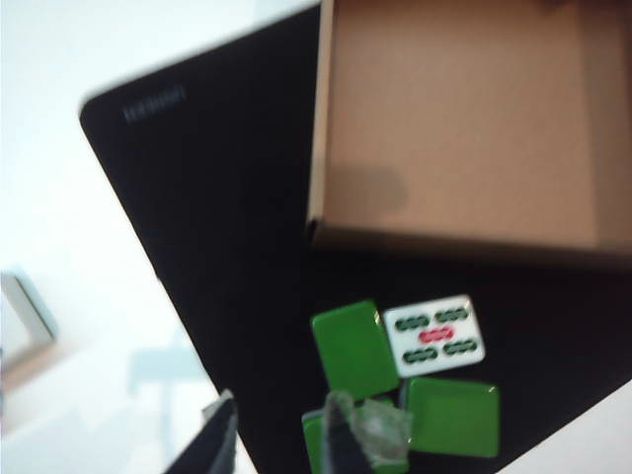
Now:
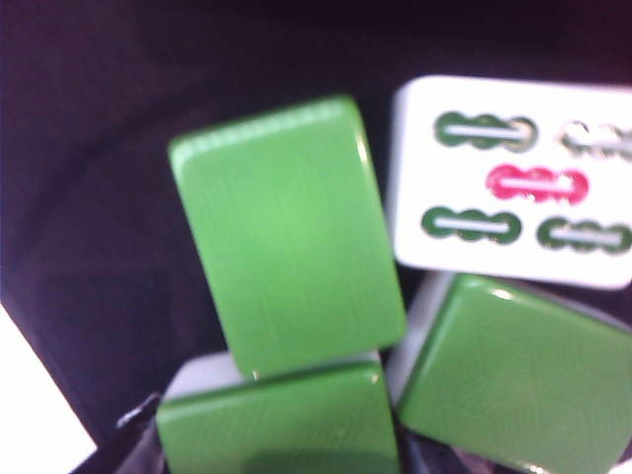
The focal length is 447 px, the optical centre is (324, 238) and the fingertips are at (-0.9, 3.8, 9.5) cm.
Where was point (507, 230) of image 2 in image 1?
[432, 353]
